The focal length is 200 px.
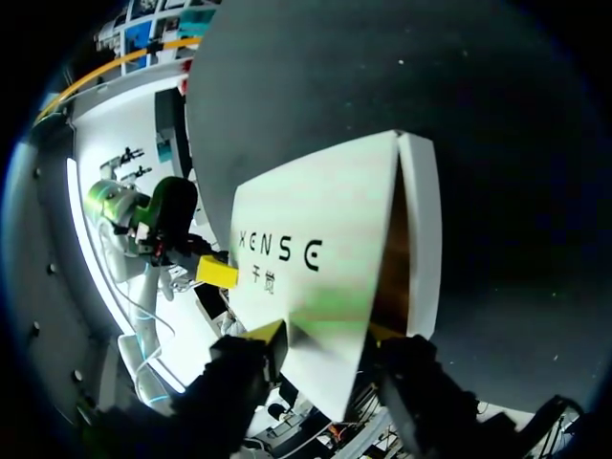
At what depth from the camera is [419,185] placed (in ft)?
0.243

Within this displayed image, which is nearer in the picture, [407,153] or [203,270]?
[407,153]

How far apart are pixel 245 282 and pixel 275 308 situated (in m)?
0.058

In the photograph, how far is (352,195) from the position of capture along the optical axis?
0.084 m

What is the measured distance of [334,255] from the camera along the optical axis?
0.299 feet

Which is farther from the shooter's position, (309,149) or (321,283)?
(309,149)

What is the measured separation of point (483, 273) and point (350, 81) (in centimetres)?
15.4

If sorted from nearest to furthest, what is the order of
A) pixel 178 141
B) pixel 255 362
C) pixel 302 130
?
pixel 255 362, pixel 302 130, pixel 178 141

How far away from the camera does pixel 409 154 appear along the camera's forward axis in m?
0.070

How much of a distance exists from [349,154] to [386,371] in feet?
0.309

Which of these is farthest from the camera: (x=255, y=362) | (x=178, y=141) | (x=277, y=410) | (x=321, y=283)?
(x=277, y=410)

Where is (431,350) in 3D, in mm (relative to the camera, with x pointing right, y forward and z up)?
(44, 63, -42)

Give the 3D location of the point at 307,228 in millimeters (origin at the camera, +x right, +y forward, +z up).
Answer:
(-7, 107, 9)

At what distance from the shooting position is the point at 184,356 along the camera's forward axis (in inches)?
97.10

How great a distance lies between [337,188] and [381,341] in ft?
0.233

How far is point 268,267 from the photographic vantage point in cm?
13.8

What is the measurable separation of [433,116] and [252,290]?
179 millimetres

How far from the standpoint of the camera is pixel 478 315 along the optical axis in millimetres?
100

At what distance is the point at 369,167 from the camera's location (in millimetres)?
79

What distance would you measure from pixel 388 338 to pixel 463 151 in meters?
0.101

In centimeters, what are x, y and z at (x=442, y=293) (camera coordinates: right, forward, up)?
(8.6, 12.0, -3.3)

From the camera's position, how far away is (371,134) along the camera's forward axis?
0.376 feet
